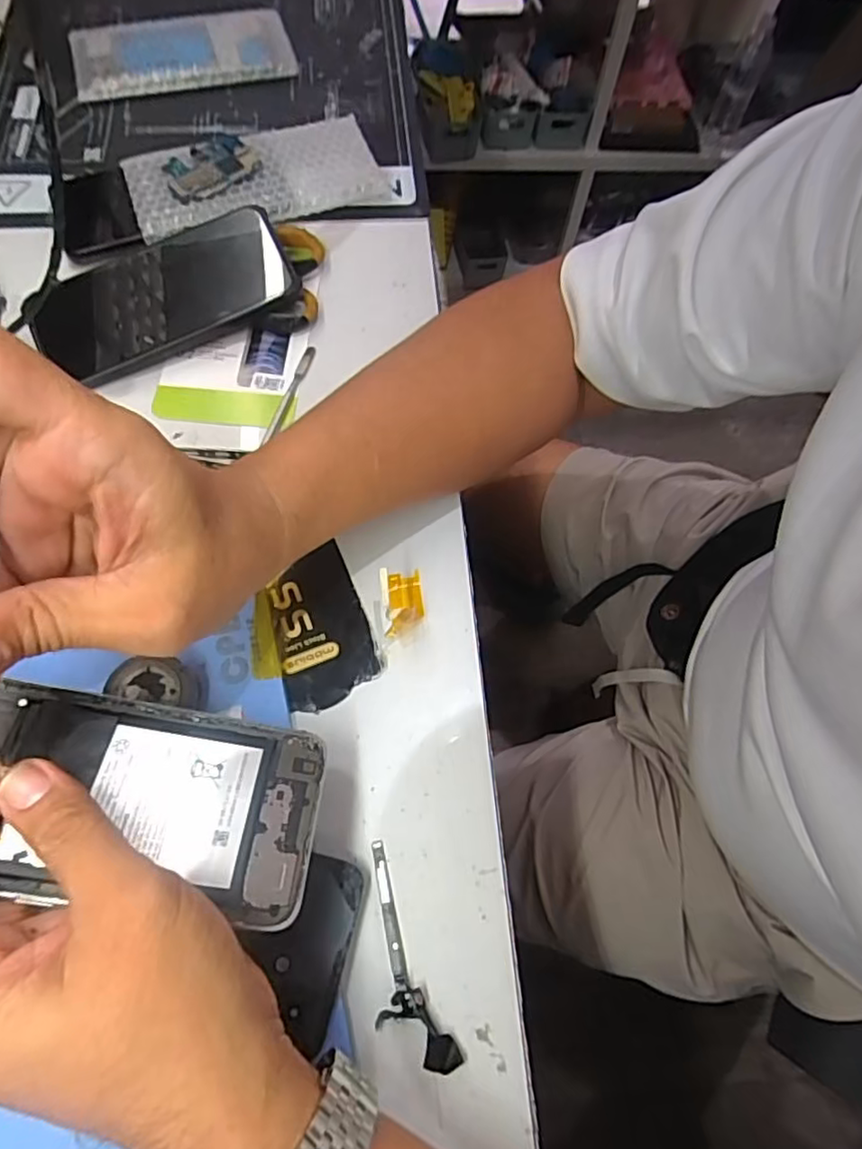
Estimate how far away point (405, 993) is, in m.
0.27
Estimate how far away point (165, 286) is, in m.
0.40
